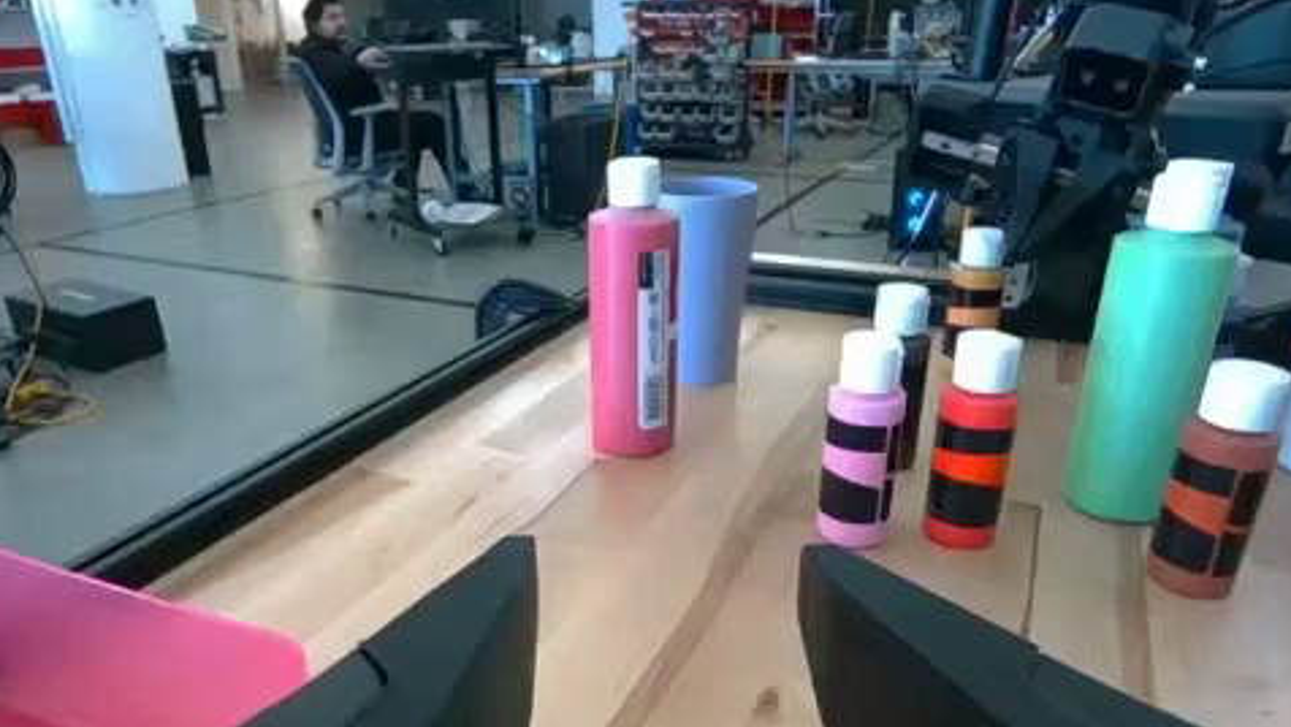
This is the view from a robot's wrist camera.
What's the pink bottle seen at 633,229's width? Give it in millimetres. 45
